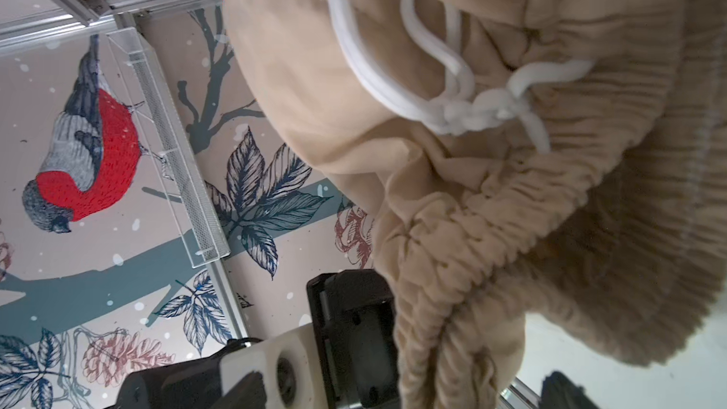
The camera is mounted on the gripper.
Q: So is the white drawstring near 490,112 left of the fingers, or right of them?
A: right
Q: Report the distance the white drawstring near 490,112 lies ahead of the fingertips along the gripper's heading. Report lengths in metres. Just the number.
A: 0.030
